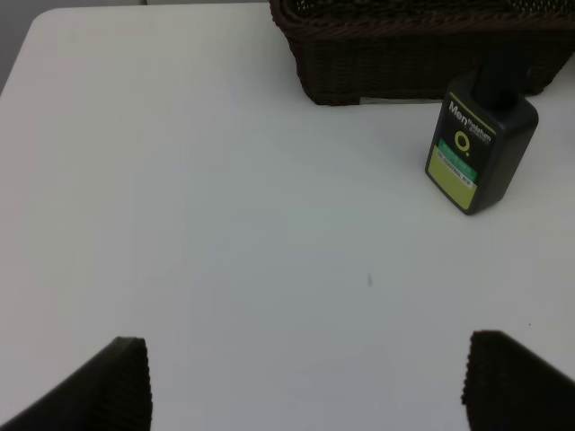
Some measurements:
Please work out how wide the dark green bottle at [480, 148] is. 6.5 cm.
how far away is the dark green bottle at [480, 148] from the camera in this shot 38.2 cm.
